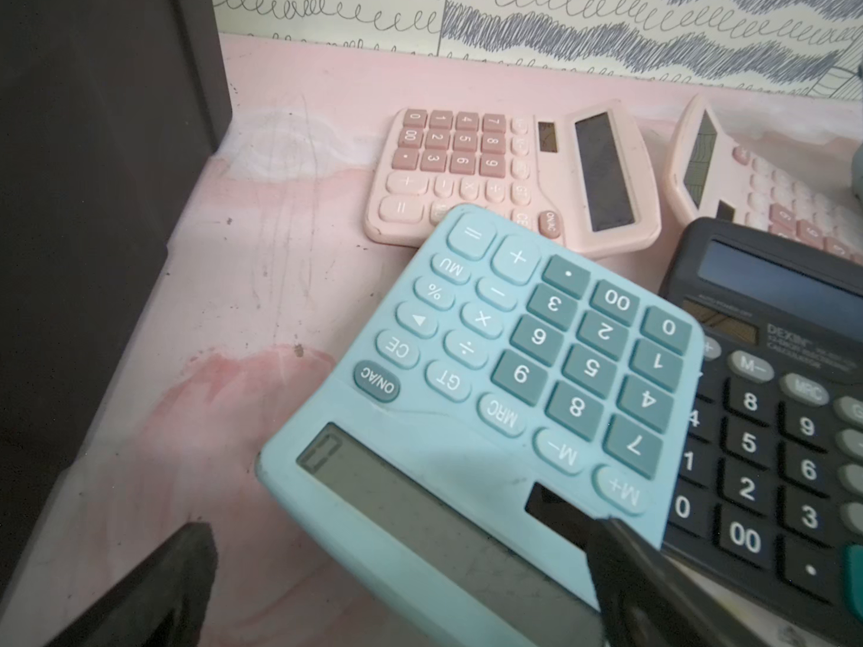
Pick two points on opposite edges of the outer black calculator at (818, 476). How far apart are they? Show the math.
Real size: about 15.0 cm
Edge pixels: (816, 250), (821, 634)
Apparent size = sqrt((821 - 816)^2 + (634 - 250)^2) = 384 px
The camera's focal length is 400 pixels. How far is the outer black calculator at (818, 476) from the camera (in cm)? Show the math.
Distance = focal length * real size / apparent size = 400 * 15.0 / 384 = 15.6 cm
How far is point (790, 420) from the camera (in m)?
0.161
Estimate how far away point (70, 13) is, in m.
0.100
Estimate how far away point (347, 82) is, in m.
0.304
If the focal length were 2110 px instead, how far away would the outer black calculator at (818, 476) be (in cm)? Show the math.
Distance = focal length * real size / apparent size = 2110 * 15.0 / 384 = 82.4 cm
